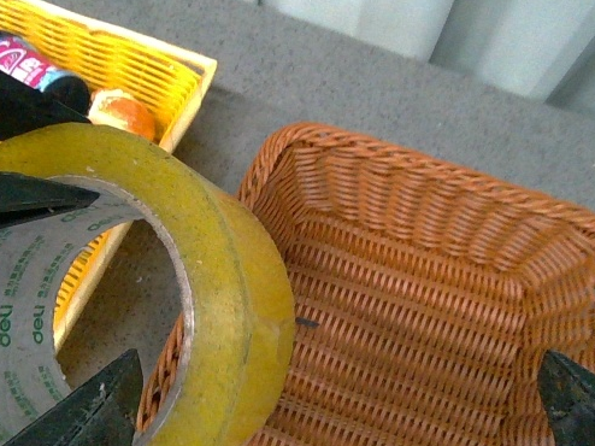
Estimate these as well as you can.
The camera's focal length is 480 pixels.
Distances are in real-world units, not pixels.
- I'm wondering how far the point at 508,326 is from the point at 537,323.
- 1.8 centimetres
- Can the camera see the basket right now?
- yes
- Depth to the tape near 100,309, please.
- 32.5 centimetres
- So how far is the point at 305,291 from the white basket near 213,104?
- I can't tell, because I don't see any white basket.
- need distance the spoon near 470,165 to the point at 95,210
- This image doesn't seem to have a spoon in it.
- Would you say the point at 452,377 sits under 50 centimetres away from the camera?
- yes
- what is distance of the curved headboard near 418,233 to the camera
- This image doesn't seem to have a curved headboard in it.
